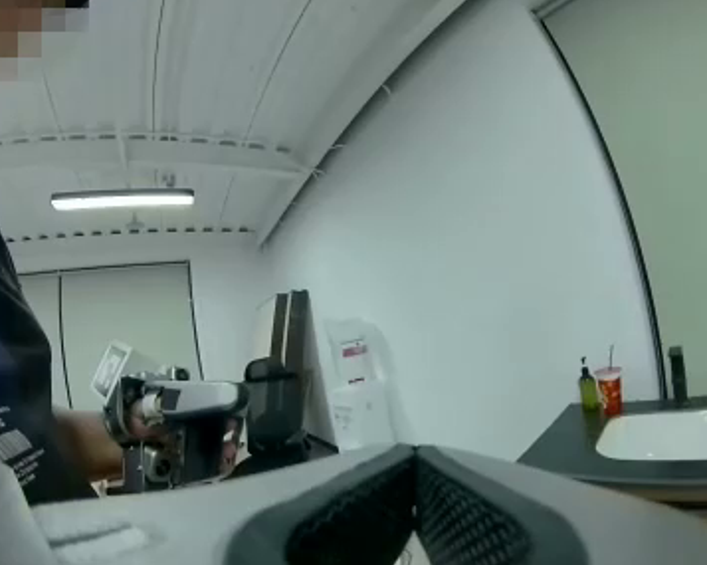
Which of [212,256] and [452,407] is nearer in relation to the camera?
[452,407]

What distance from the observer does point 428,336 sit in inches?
62.65

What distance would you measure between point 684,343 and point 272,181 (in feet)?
11.08

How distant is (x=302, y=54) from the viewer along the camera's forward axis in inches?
63.85

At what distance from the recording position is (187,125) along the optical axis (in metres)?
2.03

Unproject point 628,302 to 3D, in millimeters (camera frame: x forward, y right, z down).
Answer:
(727, 898, 57)

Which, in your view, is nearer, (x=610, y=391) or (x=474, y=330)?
(x=610, y=391)

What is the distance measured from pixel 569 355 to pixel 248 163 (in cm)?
262.2

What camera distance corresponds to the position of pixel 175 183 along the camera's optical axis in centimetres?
271.9

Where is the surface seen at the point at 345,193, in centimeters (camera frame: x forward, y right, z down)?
(231.3, -7.3, -69.4)

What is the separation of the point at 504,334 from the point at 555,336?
0.24 metres

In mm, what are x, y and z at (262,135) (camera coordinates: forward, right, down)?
(2342, -769, -1185)

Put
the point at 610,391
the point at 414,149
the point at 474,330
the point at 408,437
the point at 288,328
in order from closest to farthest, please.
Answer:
1. the point at 610,391
2. the point at 474,330
3. the point at 414,149
4. the point at 408,437
5. the point at 288,328

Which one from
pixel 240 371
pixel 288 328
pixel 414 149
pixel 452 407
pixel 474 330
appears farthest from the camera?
pixel 240 371

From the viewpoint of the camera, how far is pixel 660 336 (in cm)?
70.9

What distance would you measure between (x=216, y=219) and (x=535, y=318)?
3696 millimetres

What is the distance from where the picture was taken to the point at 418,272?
5.381ft

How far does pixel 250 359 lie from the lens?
3889 mm

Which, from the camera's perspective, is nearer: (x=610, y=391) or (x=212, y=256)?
(x=610, y=391)

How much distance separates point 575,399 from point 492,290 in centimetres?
57.9

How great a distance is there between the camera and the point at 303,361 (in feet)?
9.57

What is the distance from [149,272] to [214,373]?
151.8 centimetres

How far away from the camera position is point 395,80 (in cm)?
174.4
